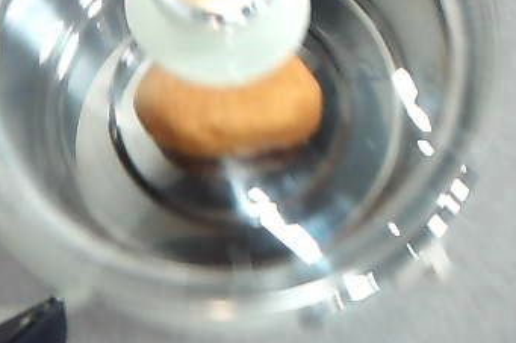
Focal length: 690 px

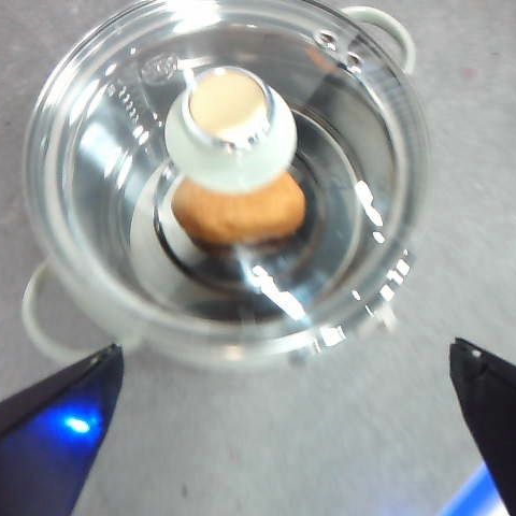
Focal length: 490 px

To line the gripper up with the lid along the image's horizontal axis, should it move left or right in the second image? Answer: Right.
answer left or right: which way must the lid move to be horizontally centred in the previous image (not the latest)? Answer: Left.
